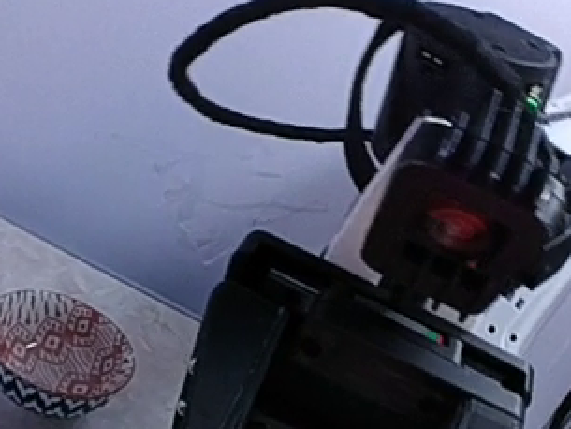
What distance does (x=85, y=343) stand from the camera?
498 millimetres

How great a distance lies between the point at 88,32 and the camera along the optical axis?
0.688 m

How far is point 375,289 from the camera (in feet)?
0.638

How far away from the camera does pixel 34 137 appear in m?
0.728

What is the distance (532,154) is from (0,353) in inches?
16.74

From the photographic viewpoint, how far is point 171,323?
65.2 cm

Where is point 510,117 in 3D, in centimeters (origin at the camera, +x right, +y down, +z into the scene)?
(4.7, -2.1, 13.2)

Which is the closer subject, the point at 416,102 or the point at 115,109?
the point at 416,102

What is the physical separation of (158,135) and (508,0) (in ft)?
1.306

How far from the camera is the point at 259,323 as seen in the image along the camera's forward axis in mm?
176

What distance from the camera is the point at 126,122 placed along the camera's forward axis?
2.340ft

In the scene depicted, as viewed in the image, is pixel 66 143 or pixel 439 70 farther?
pixel 66 143

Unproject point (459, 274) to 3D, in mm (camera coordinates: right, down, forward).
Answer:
(41, 13, 151)

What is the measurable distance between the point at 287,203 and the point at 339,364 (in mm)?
540

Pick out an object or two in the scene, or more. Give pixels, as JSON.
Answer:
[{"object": "green light", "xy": [532, 102]}]

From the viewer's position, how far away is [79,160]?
73.1cm

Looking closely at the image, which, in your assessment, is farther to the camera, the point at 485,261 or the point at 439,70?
the point at 439,70

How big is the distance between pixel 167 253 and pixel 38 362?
0.943 ft
